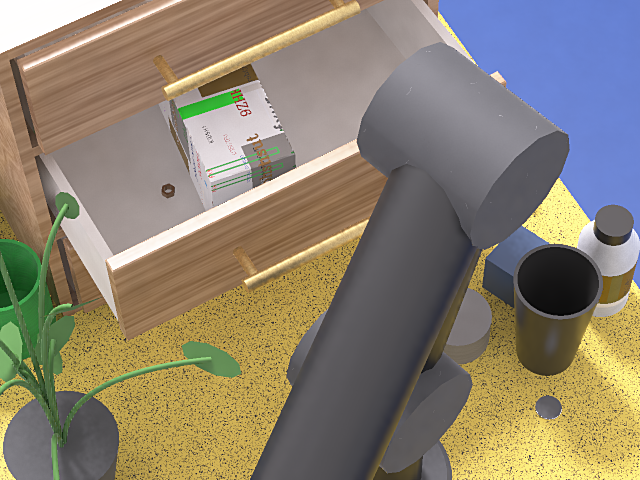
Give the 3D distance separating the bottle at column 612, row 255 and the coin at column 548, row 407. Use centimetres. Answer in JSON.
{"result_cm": 13}
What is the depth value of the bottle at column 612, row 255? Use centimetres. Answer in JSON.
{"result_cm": 135}
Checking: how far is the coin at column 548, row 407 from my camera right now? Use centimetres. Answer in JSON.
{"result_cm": 137}
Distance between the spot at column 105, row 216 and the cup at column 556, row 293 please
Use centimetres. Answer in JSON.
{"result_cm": 36}
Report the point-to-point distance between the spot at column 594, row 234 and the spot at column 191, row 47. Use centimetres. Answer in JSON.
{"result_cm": 35}
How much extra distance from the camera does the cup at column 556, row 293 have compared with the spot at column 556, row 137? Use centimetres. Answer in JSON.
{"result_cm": 37}
